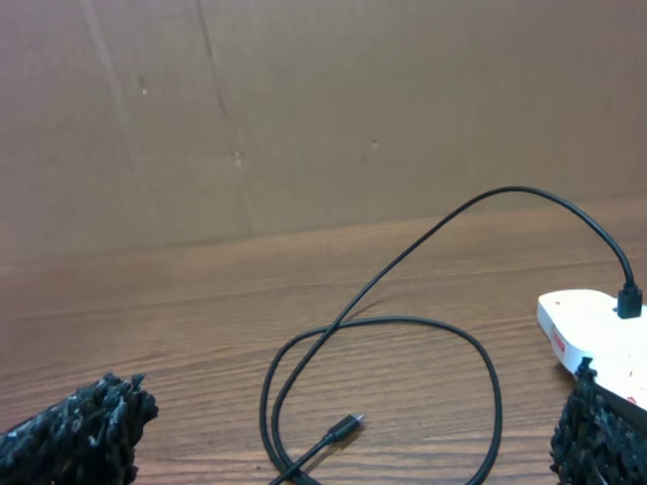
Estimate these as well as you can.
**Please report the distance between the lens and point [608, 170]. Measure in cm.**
57.7 cm

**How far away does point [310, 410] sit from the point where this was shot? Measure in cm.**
33.6 cm

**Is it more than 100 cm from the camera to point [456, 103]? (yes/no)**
No

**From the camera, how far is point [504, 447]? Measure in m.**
0.277 m

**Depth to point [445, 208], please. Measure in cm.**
61.9 cm

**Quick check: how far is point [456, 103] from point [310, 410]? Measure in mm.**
423 mm

